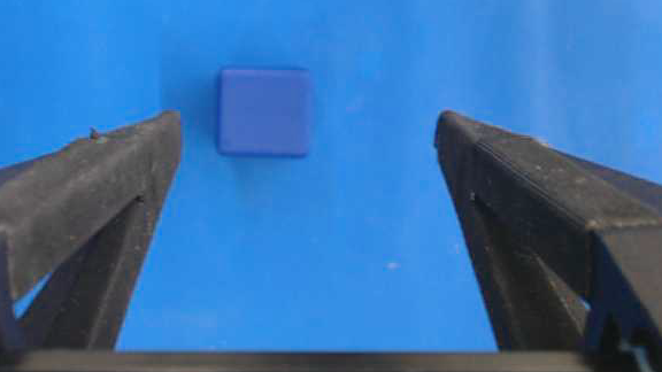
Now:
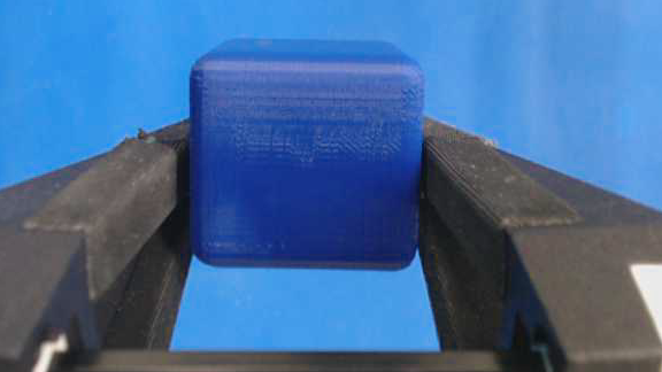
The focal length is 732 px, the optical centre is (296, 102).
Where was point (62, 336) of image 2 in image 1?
on the gripper
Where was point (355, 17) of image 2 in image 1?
[337, 24]
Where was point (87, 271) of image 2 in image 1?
on the gripper
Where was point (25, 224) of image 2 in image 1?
on the gripper
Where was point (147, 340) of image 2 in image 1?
on the gripper
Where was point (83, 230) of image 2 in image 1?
on the gripper
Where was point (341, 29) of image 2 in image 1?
[322, 38]
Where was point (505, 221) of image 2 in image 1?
on the gripper
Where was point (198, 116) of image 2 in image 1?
moved
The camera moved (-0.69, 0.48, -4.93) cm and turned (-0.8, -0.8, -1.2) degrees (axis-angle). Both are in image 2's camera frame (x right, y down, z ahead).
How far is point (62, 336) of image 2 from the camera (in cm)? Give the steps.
In image 1: it moves with the camera, so can't triangulate
Depth by eye ~ 9.2 cm
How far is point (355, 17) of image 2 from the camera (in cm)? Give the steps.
In image 1: (337, 24)
Lens distortion: small
With the camera's turn undone = (337, 24) rotated by (0.8, 0.8, 1.2) degrees = (349, 15)
Parallax in x = 349 - 355 = -6 px, too small to triangulate
Depth by eye ~ 38.9 cm
